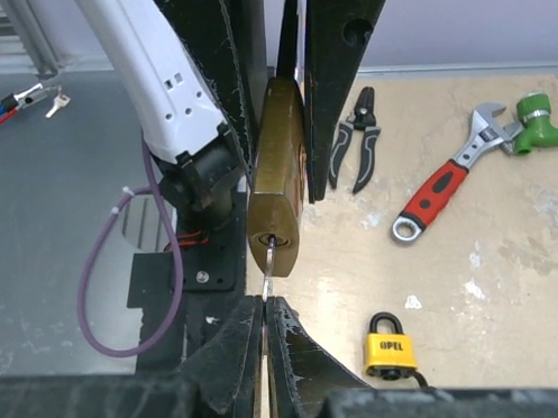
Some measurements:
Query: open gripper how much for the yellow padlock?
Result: About 1.8 inches.
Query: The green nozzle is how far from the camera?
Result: About 23.8 inches.
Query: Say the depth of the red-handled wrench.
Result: About 24.4 inches.
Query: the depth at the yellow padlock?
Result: About 18.5 inches.
